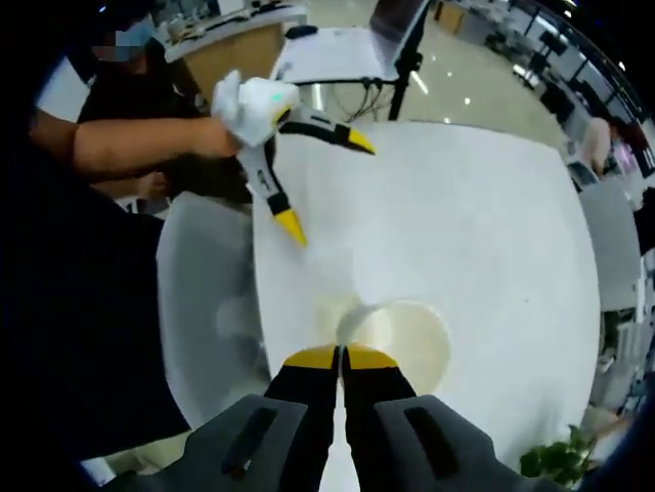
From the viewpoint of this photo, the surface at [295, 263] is 38.6 cm away.
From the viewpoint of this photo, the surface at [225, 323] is 34.4 cm away.
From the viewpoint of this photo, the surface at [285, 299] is 37.1 cm away.
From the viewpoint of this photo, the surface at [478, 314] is 36.5 cm away.
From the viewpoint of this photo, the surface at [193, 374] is 25.3 cm away.
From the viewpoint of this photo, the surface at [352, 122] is 46.8 cm away.
